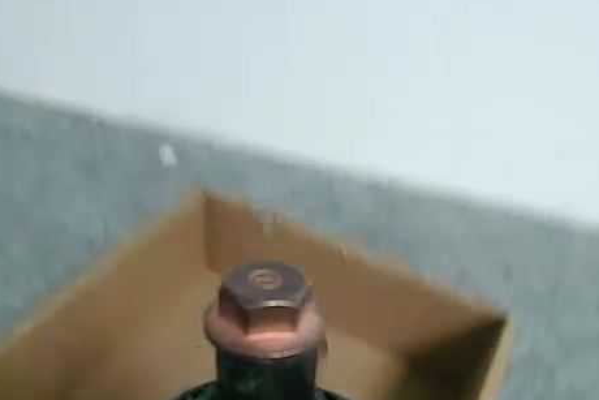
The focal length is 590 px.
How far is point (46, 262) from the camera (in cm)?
30.1
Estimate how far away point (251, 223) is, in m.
0.27
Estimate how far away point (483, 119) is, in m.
0.36
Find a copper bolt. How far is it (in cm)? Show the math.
Location: (262, 317)
Endpoints: (207, 310), (315, 310)
Apparent size = 315 - 207 = 108 px
True size ≈ 1.8 cm
Depth = focal length × true size / apparent size = 590 × 1.8 / 108 = 9.8 cm
